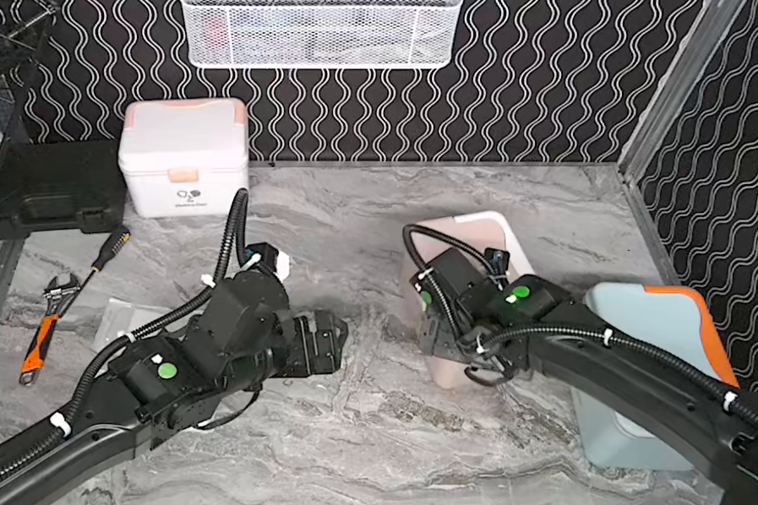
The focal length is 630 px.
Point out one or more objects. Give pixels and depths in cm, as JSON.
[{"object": "black plastic tool case", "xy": [32, 192], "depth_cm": 110.6}]
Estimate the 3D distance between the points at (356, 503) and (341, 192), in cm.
56.7
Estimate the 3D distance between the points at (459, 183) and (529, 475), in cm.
55.2
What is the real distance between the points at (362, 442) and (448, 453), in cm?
12.1
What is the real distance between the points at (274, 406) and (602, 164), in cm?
81.9
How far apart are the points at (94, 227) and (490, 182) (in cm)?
74.1
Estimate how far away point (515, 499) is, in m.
0.845
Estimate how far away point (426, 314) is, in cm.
80.0
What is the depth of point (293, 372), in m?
0.669
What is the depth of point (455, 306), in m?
0.647
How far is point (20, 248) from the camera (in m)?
1.111
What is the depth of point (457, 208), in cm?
120.4
